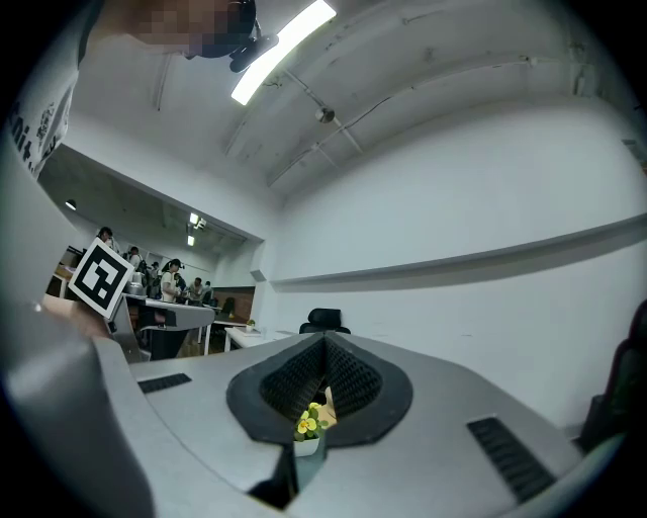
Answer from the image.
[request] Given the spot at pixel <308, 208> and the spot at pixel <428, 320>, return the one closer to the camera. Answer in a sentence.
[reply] The spot at pixel <428, 320> is in front.
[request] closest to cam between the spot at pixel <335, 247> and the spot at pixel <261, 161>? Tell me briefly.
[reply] Should be the spot at pixel <335, 247>.
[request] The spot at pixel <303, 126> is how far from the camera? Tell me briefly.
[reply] Approximately 1.76 meters.
